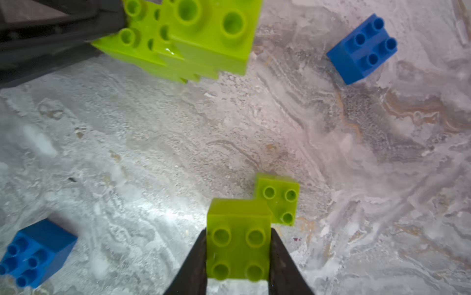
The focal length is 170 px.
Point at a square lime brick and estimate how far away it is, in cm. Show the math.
Location: (238, 228)
Edge pixels: (206, 238), (270, 241)
Apparent size = √((270 − 206)² + (241 − 238)²) = 64 px
Physical size ≈ 3.1 cm
Depth = focal length × physical size / apparent size = 170 × 3.1 / 64 = 8.2 cm
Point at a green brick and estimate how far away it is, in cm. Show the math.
Location: (211, 27)
Edge pixels: (169, 37), (253, 37)
Apparent size = 253 − 169 = 84 px
Physical size ≈ 3.2 cm
Depth = focal length × physical size / apparent size = 170 × 3.2 / 84 = 6.5 cm
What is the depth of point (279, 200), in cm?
12.5
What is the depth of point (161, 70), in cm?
11.5
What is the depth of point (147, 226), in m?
0.14
